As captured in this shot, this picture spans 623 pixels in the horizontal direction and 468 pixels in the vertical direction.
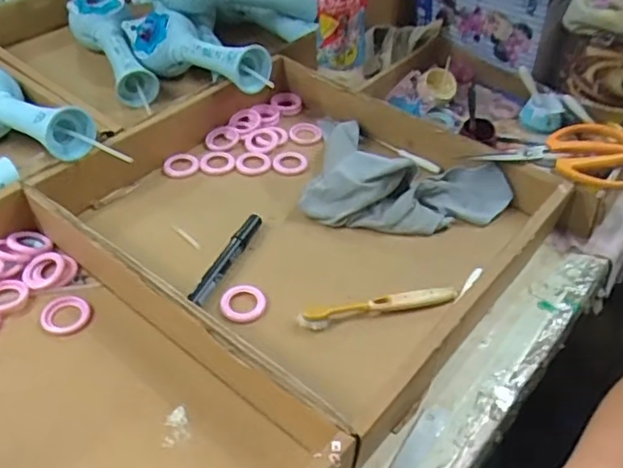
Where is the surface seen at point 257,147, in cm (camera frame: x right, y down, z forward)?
(-6.0, -9.6, 66.4)

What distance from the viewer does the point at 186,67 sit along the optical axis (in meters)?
0.717

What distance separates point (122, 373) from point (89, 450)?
6.3 cm

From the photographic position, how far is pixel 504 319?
1.706ft

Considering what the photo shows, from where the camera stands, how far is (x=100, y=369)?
18.04 inches

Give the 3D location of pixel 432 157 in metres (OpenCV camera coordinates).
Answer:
(0.130, -0.082, 0.645)

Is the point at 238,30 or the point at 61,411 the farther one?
the point at 238,30

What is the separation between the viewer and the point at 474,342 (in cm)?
49.7

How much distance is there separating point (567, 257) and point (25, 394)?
483mm

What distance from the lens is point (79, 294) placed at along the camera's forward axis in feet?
1.668

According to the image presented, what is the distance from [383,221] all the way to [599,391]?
2.132 feet

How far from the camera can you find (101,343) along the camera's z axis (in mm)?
476

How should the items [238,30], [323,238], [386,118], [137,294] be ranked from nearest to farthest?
[137,294] < [323,238] < [386,118] < [238,30]

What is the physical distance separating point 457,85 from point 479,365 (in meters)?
0.410

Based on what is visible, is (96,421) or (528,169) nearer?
(96,421)

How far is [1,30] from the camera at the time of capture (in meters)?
0.768

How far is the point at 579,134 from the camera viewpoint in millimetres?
640

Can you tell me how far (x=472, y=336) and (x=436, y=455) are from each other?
0.367 ft

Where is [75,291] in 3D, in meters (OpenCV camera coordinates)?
(-0.199, 0.049, 0.508)

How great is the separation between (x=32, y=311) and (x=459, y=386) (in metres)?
0.348

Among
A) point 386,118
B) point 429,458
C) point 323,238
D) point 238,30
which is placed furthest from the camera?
point 238,30

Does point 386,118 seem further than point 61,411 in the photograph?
Yes

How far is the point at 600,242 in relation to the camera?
58.8cm
